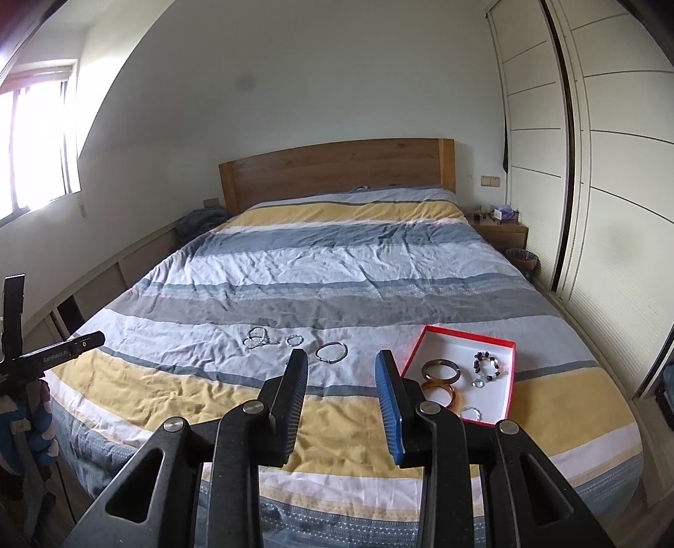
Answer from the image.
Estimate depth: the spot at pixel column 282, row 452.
6cm
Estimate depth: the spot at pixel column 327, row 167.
190cm
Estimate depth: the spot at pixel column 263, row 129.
187cm
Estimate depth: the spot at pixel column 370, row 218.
154cm
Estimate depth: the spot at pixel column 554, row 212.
120cm
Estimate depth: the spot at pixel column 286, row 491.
28cm
